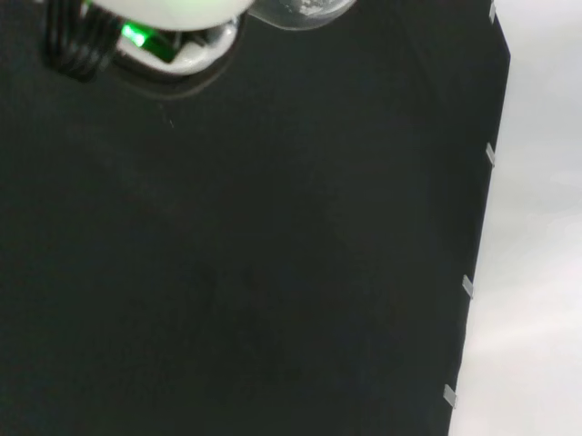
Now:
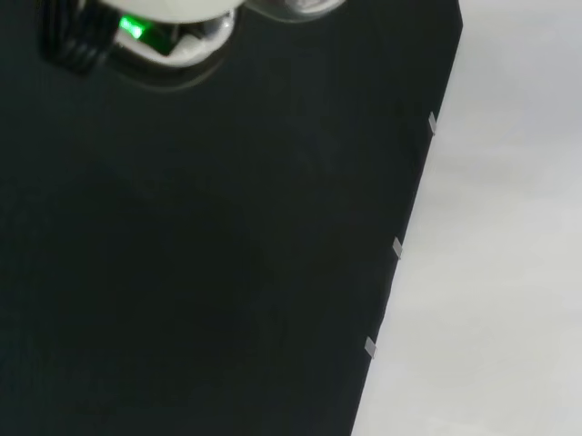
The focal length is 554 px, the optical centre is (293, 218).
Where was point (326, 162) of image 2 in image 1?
[380, 198]
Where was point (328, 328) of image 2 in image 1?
[401, 375]
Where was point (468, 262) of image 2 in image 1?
[548, 296]
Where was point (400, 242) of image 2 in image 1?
[470, 280]
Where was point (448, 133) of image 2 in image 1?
[508, 164]
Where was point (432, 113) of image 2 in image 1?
[489, 144]
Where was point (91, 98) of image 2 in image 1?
[138, 145]
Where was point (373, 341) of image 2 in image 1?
[452, 388]
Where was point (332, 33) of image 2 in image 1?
[374, 70]
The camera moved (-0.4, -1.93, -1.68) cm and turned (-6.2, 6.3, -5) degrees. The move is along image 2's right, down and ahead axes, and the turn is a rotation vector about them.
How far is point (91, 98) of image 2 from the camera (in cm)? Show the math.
Match in image 1: (138, 145)
Lens distortion: small
Without the rotation = (138, 145) rotated by (6.2, -6.3, 5) degrees = (76, 62)
Shift in y = 62 - 98 = -36 px
Pixels from centre = 62 - 218 = -156 px
Depth = (focal length * move down - pixels from centre * move ahead) / shift = (554 * (-1.93) - (-156) * (-1.68)) / (-36) = (-1069.22 - 262.08) / (-36) = -1331.3 / (-36) = 37.0 cm
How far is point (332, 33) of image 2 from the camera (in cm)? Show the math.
Match in image 1: (374, 70)
Lens distortion: small
Without the rotation = (374, 70) rotated by (6.2, -6.3, 5) degrees = (330, 11)
Shift in y = 11 - 33 = -22 px
Pixels from centre = 11 - 218 = -207 px
Depth = (focal length * move down - pixels from centre * move ahead) / shift = (554 * (-1.93) - (-207) * (-1.68)) / (-22) = (-1069.22 - 347.76) / (-22) = -1416.98 / (-22) = 64.4 cm
